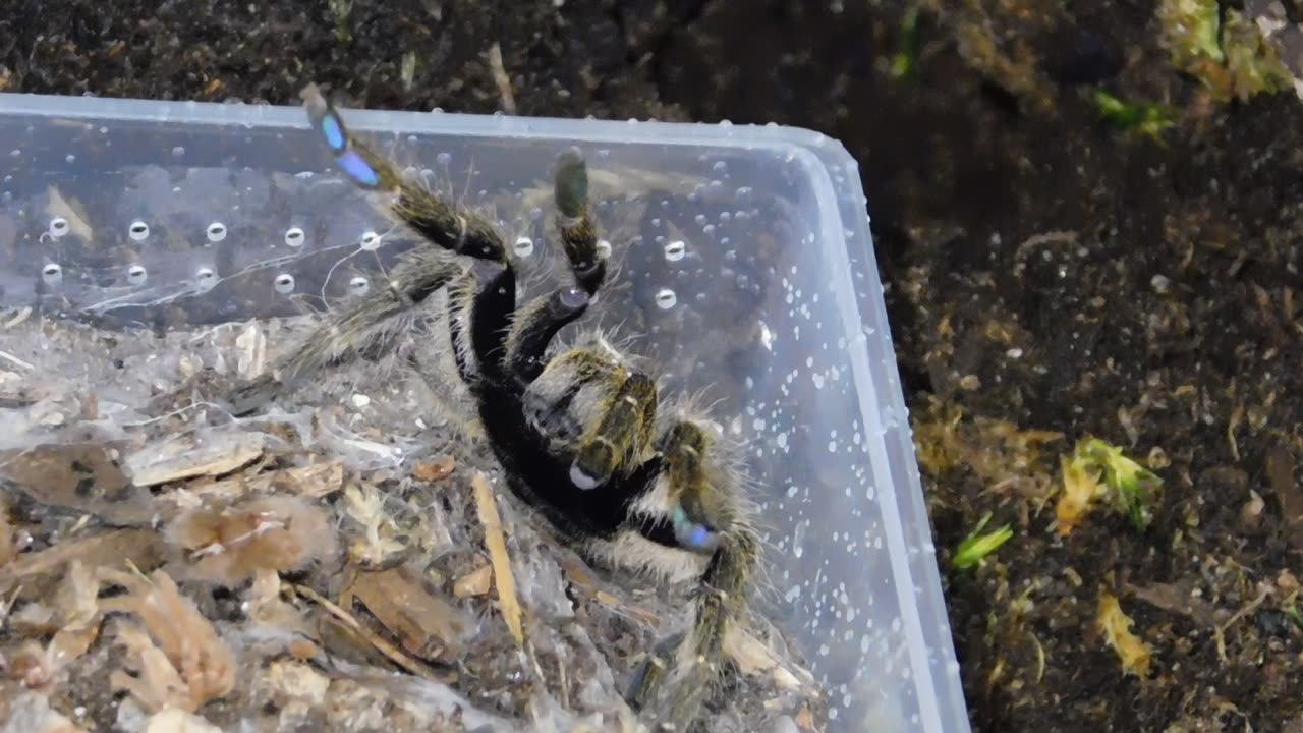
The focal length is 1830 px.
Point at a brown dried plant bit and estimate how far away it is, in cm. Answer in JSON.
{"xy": [498, 556], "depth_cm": 24.6}
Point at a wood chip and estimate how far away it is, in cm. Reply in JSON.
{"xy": [269, 484], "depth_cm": 24.4}
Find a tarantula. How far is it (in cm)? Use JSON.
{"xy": [557, 409], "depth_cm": 23.2}
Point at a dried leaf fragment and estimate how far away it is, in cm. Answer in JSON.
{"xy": [255, 538], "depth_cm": 23.3}
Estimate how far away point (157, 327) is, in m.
0.280
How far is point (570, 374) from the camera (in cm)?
23.2
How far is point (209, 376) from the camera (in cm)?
26.8
